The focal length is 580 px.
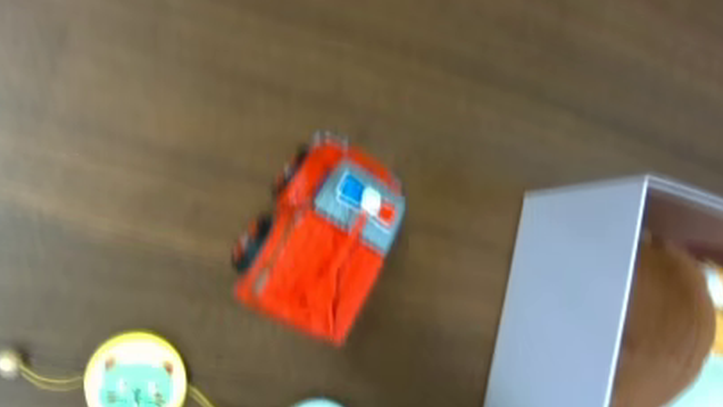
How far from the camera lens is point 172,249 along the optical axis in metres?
0.297

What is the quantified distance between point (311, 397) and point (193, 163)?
0.145 meters

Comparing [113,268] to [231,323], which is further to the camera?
[231,323]

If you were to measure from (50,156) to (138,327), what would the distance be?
0.321 feet

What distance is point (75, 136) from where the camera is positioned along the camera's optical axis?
284mm

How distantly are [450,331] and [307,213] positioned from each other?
0.144 meters

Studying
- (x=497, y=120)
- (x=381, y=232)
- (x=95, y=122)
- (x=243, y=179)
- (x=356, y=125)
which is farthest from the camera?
(x=497, y=120)

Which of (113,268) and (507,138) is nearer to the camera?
(113,268)

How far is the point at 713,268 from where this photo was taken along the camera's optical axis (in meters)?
0.414

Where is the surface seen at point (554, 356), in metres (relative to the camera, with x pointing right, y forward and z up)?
(0.102, 0.316, -0.082)

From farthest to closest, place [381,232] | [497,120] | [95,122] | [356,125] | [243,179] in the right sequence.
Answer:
[497,120]
[356,125]
[243,179]
[95,122]
[381,232]

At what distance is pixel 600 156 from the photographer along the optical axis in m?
0.407

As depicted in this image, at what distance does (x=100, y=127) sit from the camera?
28.9cm

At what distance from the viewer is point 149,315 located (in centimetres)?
28.9

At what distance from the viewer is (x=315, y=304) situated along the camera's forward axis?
0.828 feet

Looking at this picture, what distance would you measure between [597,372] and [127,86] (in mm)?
275

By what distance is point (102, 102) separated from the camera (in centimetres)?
29.0

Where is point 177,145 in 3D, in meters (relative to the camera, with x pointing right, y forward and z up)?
(-0.098, 0.303, 0.031)

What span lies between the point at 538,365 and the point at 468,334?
0.047m

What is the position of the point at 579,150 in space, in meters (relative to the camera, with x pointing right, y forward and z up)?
(0.141, 0.402, 0.034)

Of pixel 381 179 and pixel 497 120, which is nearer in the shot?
pixel 381 179

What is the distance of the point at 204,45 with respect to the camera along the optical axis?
1.029ft

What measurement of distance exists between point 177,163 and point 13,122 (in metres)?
0.083
